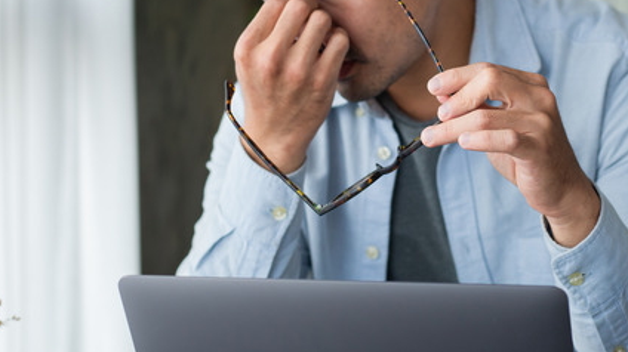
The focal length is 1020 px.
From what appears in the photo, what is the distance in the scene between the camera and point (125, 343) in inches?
82.8

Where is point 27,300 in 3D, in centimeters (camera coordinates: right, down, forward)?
(-53, 23, 194)

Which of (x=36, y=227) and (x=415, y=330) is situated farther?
(x=36, y=227)

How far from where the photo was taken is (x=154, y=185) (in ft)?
8.04

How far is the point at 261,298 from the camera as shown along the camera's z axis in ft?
2.76

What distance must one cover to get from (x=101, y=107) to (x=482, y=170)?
981 millimetres

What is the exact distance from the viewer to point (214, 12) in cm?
264

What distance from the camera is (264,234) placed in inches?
51.2

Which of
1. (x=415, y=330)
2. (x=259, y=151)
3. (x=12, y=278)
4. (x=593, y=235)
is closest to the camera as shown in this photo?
(x=415, y=330)

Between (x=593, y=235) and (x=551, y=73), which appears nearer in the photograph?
(x=593, y=235)

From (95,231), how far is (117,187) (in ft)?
0.33

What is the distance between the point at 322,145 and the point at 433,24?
0.23 meters

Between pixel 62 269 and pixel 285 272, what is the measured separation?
796 mm

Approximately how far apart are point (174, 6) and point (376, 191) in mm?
1245

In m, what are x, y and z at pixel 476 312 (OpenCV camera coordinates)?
(0.12, 0.11, 0.79)

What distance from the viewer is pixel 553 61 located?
1.39 meters

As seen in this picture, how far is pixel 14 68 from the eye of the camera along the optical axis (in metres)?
1.89

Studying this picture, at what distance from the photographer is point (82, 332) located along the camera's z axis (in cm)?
206

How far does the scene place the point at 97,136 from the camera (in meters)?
2.08

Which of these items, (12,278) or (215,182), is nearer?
(215,182)

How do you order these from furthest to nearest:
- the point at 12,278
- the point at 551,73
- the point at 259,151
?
the point at 12,278
the point at 551,73
the point at 259,151

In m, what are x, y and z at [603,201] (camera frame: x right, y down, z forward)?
(0.28, 0.03, 0.98)

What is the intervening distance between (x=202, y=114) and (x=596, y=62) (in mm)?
1465
